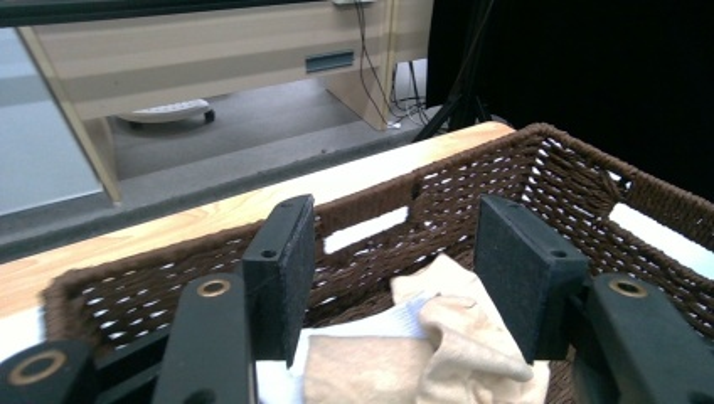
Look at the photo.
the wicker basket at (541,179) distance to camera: 13.6 inches
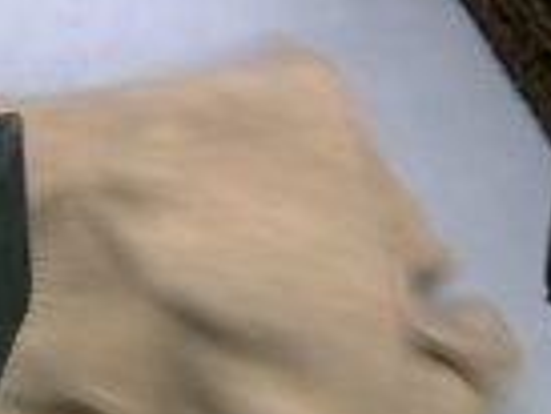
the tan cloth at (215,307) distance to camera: 6.2 inches
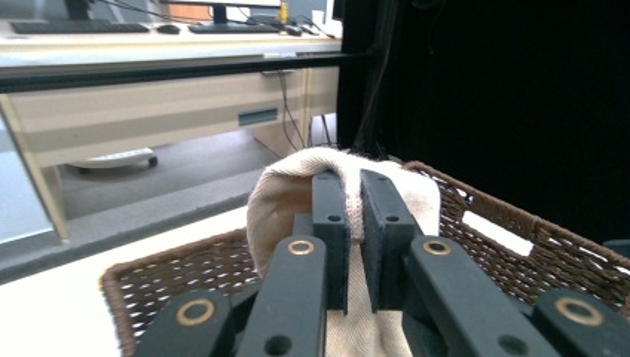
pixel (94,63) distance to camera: 42.2 inches
